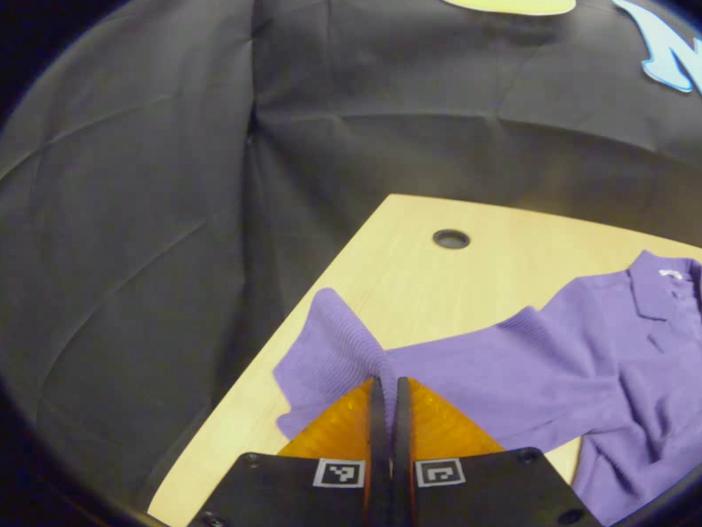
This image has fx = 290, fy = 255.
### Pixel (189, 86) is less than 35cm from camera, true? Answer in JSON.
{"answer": false}

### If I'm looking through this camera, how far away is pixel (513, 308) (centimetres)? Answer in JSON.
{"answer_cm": 27.7}

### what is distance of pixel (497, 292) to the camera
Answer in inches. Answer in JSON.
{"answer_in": 11.9}

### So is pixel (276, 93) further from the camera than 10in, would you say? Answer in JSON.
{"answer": true}

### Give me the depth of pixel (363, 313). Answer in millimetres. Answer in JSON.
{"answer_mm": 307}

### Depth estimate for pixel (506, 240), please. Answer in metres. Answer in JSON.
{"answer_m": 0.397}

